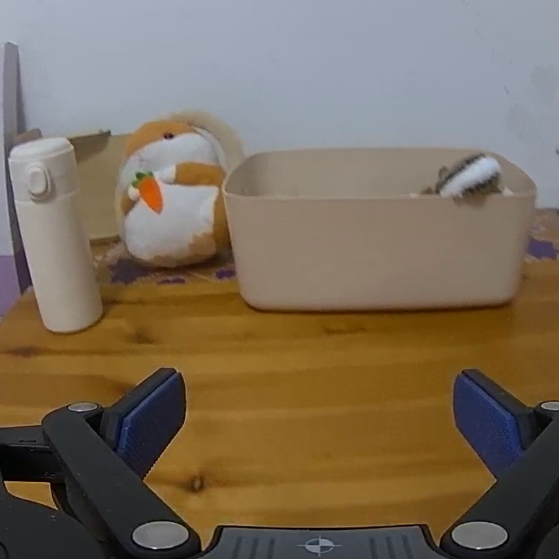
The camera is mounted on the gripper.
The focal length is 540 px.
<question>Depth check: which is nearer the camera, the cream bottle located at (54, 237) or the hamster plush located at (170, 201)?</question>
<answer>cream bottle</answer>
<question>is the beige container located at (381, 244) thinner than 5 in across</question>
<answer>nope</answer>
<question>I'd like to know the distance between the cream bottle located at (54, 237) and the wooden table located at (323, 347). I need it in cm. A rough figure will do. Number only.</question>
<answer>26</answer>
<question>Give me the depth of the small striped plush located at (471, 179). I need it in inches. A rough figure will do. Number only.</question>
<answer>17</answer>
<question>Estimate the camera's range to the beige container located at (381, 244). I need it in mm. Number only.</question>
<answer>472</answer>
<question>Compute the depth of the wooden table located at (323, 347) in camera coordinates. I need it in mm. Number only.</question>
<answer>461</answer>
